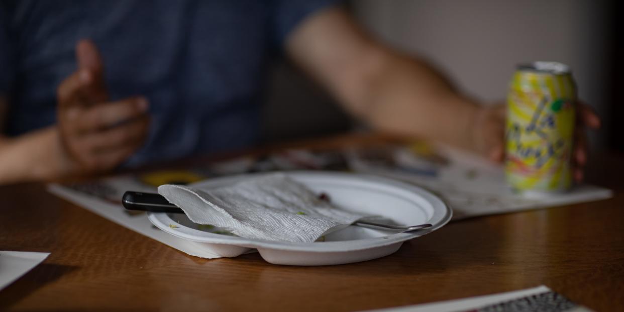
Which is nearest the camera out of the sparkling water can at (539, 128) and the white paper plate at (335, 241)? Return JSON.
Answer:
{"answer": "white paper plate"}
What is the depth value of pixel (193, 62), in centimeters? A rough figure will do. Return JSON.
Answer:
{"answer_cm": 119}
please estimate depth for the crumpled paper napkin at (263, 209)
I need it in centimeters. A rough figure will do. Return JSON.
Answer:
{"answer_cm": 70}
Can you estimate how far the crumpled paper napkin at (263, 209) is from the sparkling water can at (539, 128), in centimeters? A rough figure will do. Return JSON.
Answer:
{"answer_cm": 27}
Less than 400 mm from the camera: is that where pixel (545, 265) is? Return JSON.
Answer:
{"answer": false}
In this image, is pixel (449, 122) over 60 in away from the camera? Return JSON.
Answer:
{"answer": false}
